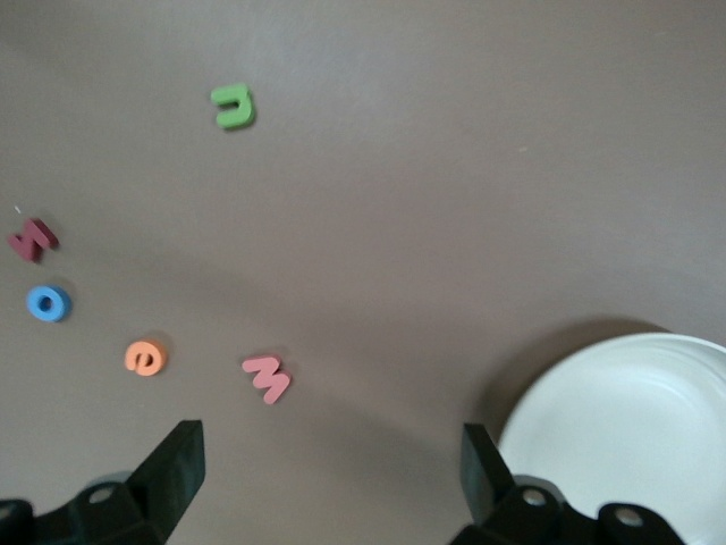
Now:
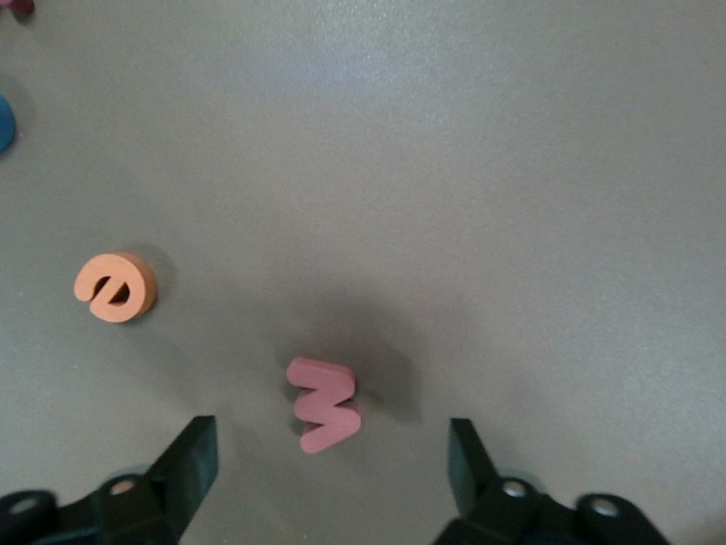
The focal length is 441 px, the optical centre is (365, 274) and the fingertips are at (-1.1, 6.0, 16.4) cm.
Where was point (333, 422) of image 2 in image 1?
[275, 383]
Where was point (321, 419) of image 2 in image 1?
[268, 384]
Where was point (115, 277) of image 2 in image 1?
[143, 352]
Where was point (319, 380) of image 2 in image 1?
[260, 365]
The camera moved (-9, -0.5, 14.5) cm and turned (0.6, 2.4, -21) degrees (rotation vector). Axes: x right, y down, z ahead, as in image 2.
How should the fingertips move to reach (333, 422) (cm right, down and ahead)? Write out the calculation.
Match in image 1: (275, 383)
Lens distortion: small
Without the rotation = (275, 383) rotated by (-0.6, -2.4, 21) degrees = (221, 346)
Parallax in x = 221 - 333 = -112 px
Pixels from centre = 221 - 365 = -144 px
Depth = (focal length * move right - pixels from centre * move ahead) / parallax = (441 * (-9) - (-144) * 14.5) / (-112) = (-3969 - (-2088)) / (-112) = -1881 / (-112) = 16.8 cm
Right of the camera = (x - centre x) * depth / focal length = (333 - 365) * 16.8 / 441 = -1.2 cm
Down from the camera = (y - centre y) * depth / focal length = (422 - 274) * 16.8 / 441 = 5.6 cm
From the fingertips = (right, down, depth) - fingertips = (-1.2, 5.6, 16.8) - (-1.1, 6.0, 16.4) = (-0.1, -0.4, 0.4) cm
Between the fingers? yes
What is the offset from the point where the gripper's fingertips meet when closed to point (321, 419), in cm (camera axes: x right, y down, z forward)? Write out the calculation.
Match in image 1: (268, 384)
Lens distortion: small
Without the rotation = (268, 384) rotated by (-0.6, -2.4, 21) degrees = (214, 344)
Parallax in x = 214 - 321 = -107 px
Pixels from centre = 214 - 365 = -151 px
Depth = (focal length * move right - pixels from centre * move ahead) / parallax = (441 * (-9) - (-151) * 14.5) / (-107) = (-3969 - (-2189.5)) / (-107) = -1779.5 / (-107) = 16.6 cm
Right of the camera = (x - centre x) * depth / focal length = (321 - 365) * 16.6 / 441 = -1.7 cm
Down from the camera = (y - centre y) * depth / focal length = (419 - 274) * 16.6 / 441 = 5.5 cm
From the fingertips = (right, down, depth) - fingertips = (-1.7, 5.5, 16.6) - (-1.1, 6.0, 16.4) = (-0.6, -0.5, 0.2) cm
Between the fingers? yes
